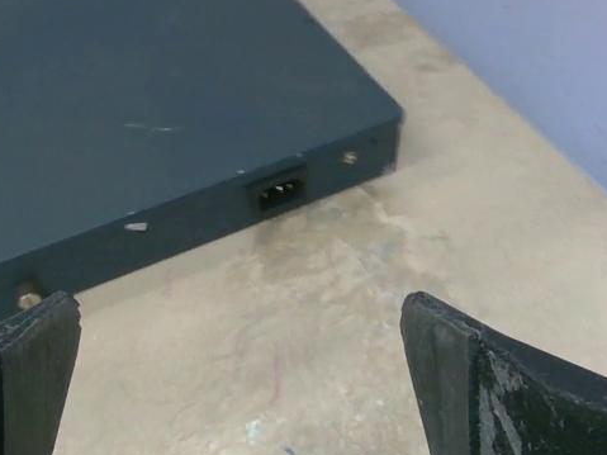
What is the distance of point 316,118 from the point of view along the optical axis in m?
0.281

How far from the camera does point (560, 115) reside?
34.1 cm

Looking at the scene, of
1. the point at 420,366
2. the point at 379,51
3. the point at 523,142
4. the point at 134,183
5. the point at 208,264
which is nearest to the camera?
the point at 420,366

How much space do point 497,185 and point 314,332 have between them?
0.441ft

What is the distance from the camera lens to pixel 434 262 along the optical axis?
278 millimetres

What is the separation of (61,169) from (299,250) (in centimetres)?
12.5

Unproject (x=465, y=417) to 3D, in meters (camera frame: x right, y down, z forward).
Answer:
(0.032, 0.038, 0.111)

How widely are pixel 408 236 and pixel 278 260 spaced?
6.8 cm

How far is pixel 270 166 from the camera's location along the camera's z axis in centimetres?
26.3

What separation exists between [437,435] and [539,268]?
175 mm

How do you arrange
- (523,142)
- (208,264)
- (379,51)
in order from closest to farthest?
(208,264) < (523,142) < (379,51)

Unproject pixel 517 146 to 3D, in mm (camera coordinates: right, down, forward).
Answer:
(121, -46, 330)

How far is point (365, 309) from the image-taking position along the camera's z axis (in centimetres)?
26.1

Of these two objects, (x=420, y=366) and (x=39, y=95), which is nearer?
(x=420, y=366)

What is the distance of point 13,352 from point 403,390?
175 millimetres

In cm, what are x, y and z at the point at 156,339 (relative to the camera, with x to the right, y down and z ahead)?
(-6.9, 5.2, 24.9)

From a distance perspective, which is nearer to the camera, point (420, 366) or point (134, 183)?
point (420, 366)

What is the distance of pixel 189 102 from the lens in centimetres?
29.0

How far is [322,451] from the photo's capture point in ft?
0.723

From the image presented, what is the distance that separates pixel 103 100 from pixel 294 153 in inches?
4.42

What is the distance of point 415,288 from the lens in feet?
0.881

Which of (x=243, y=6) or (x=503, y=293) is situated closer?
(x=503, y=293)

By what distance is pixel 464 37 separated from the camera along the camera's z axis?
0.394 meters
